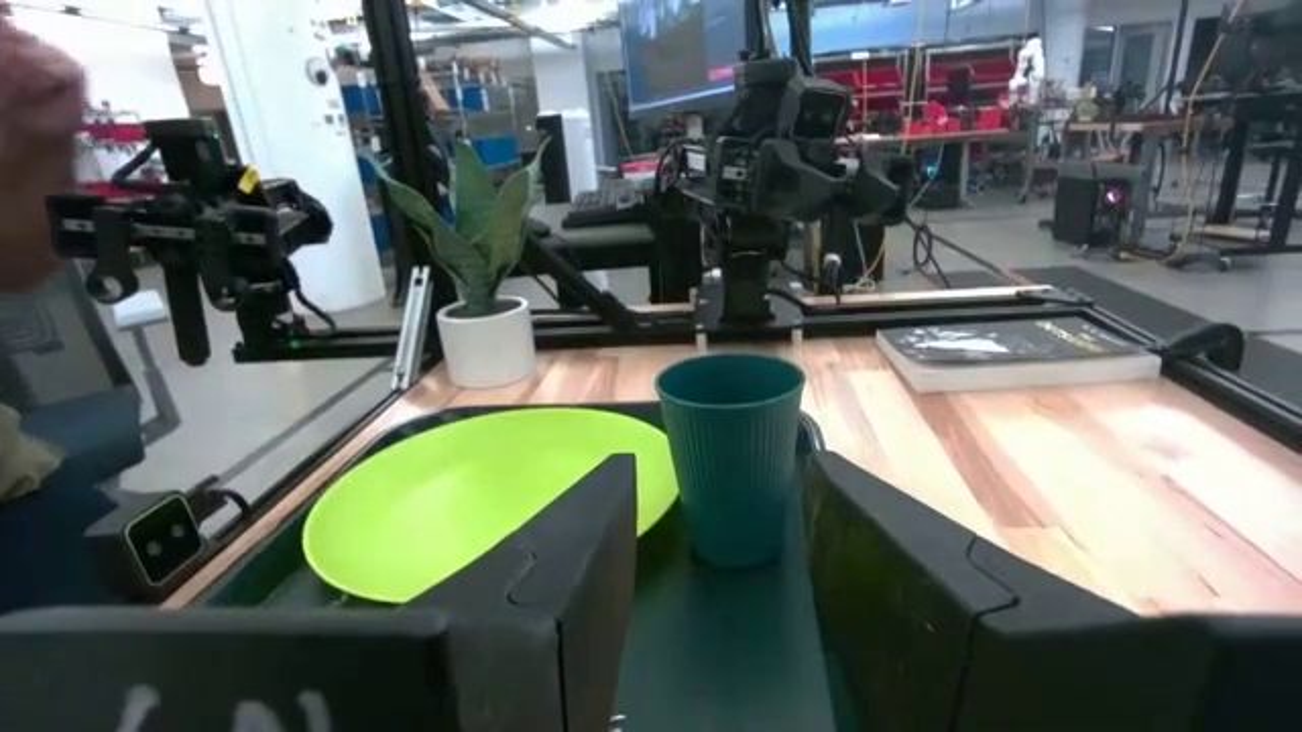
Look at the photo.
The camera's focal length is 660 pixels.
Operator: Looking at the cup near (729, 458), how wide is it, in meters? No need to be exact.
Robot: 0.06 meters
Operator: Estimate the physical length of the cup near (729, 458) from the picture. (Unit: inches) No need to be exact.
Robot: 5 inches
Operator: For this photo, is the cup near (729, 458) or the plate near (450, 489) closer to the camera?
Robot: The cup
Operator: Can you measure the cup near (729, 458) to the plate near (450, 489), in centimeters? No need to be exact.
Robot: 24 centimeters
